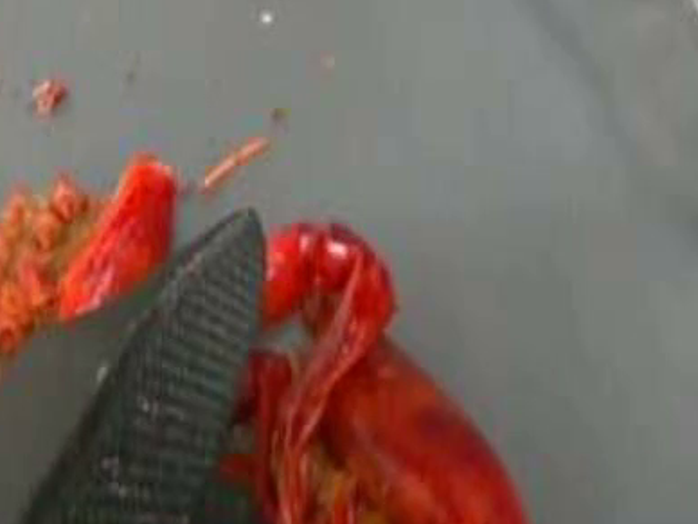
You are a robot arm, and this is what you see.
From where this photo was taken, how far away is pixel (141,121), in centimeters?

Roughly 18.6 centimeters.

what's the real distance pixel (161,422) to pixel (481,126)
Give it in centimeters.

Approximately 7.8 centimeters.

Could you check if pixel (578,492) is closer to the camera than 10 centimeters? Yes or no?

no

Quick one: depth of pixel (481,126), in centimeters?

15.9 centimeters, roughly.

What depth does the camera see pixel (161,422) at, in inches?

About 4.0 inches from the camera.

